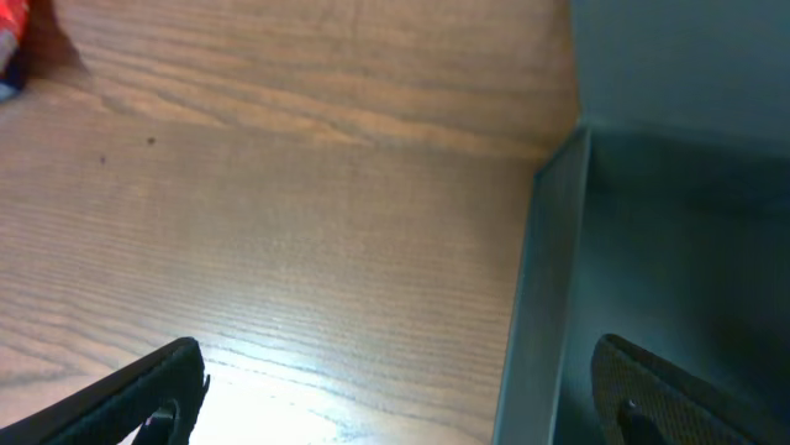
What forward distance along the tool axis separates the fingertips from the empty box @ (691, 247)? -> ~0.145 m
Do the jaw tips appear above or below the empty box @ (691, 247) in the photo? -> below
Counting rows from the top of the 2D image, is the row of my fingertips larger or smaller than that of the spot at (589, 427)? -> smaller
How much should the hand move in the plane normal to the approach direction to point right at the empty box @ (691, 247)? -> 0.184 m right, then 0.045 m down
